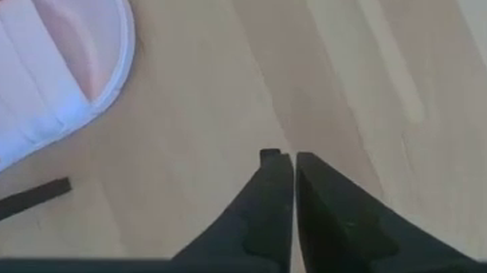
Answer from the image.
1. What distance is the pink slide at x=31, y=60 from the robot's fingertips?
23.9cm
